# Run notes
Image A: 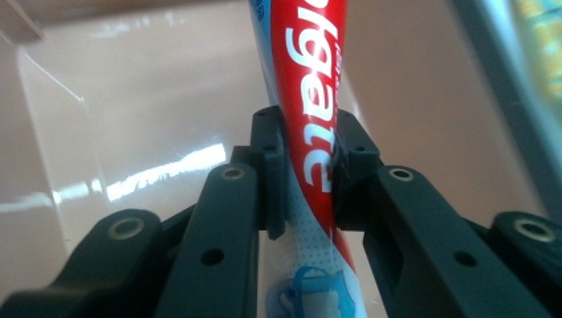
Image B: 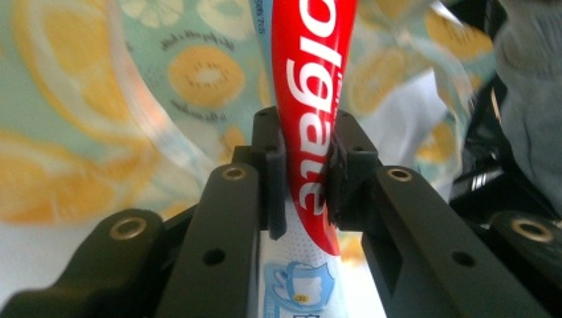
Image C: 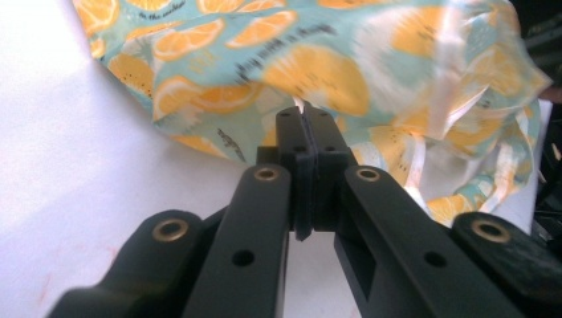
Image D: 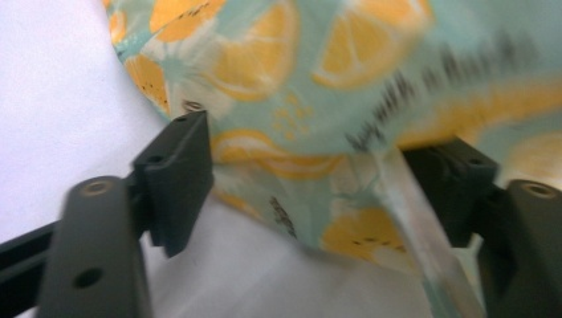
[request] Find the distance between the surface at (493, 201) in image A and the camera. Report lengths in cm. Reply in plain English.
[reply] From the look of it, the surface at (493, 201) in image A is 12.8 cm from the camera.
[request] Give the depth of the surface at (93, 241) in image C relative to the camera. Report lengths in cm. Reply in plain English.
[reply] The surface at (93, 241) in image C is at a depth of 13.7 cm.
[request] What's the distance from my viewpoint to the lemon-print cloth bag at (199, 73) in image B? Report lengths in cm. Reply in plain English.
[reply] The lemon-print cloth bag at (199, 73) in image B lies at roughly 18.9 cm from the camera.
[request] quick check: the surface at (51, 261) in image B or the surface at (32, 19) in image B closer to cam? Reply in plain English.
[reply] Comparing the surface at (51, 261) in image B with the surface at (32, 19) in image B, the nearer to the camera is the surface at (51, 261) in image B.
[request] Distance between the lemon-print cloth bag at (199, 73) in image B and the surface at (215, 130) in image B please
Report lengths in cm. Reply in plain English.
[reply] The 3D distance between the lemon-print cloth bag at (199, 73) in image B and the surface at (215, 130) in image B comes to 4.1 cm.
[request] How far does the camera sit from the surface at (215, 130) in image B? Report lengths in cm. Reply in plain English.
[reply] The camera sees the surface at (215, 130) in image B at a depth of 18.1 cm.
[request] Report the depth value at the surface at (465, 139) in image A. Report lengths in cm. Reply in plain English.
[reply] From the lens, the surface at (465, 139) in image A is about 13.2 cm away.
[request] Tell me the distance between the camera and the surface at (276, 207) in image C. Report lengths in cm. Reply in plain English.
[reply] The scene depth at the surface at (276, 207) in image C is 6.8 cm.
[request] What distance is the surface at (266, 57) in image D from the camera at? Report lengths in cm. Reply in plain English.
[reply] The depth of the surface at (266, 57) in image D is 8.5 cm.
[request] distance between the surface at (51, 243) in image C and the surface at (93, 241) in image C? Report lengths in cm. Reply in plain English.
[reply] The distance from the surface at (51, 243) in image C to the surface at (93, 241) in image C is 1.7 cm.
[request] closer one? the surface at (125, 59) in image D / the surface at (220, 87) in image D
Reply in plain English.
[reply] Between the surface at (125, 59) in image D and the surface at (220, 87) in image D, the one that comes first in depth is the surface at (220, 87) in image D.
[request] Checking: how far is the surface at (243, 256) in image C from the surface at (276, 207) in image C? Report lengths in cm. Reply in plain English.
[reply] Going straight from the surface at (243, 256) in image C to the surface at (276, 207) in image C covers 1.6 cm.
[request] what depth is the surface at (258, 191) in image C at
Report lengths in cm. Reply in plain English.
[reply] The surface at (258, 191) in image C has a depth from the camera of 7.4 cm.
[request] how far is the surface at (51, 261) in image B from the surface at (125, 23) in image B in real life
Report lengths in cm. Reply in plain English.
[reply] The Euclidean distance from the surface at (125, 23) in image B to the surface at (51, 261) in image B measures 14.1 cm.
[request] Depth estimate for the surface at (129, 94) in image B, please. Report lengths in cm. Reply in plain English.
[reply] In camera coordinates, the surface at (129, 94) in image B has a depth of 16.5 cm.
